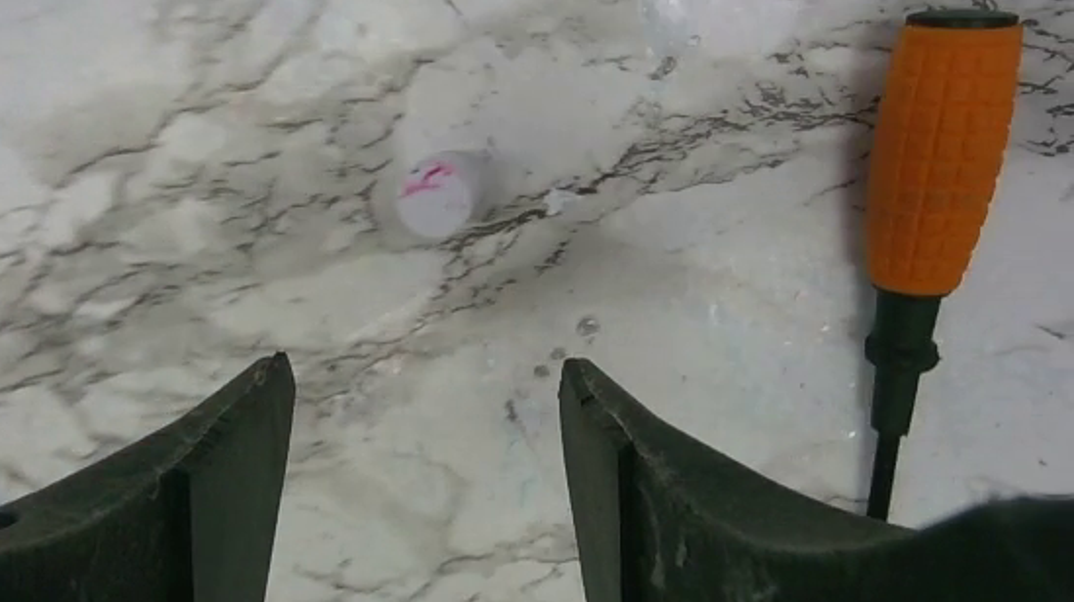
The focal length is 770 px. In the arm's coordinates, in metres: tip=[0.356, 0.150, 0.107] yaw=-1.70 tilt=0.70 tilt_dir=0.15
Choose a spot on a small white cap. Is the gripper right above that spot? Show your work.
Small white cap: pixel (433, 192)
Spot straight below the gripper: (494, 294)
Gap right in the image ≈ -0.011 m
Gap up in the image ≈ 0.032 m
Image right, in the arm's axes = (cos(yaw), sin(yaw)) = (cos(-1.70), sin(-1.70)) = (-0.129, -0.992)
Image up, in the arm's axes = (-sin(yaw), cos(yaw)) = (0.992, -0.129)
Move = gap right · image right + gap up · image up = -0.011 · (-0.129, -0.992) + 0.032 · (0.992, -0.129) = (0.033, 0.007) m
Target = tip + move = (0.356, 0.150) + (0.033, 0.007) = (0.389, 0.157) m
Length of the move = √(0.033² + 0.007²) = 0.034 m
Lined up (within 0.02 m)? 0.034 ≥ 0.02, so no
